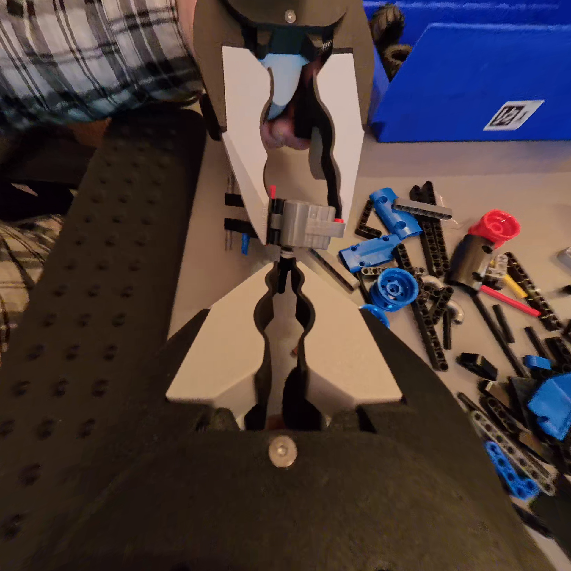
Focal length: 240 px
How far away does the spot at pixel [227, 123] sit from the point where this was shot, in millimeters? 129 mm.
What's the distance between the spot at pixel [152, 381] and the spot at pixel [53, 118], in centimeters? 34 cm.
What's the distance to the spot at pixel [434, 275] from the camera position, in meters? 0.20 m.
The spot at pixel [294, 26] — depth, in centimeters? 13 cm.
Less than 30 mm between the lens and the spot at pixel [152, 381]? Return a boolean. False
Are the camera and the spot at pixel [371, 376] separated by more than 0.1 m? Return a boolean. False
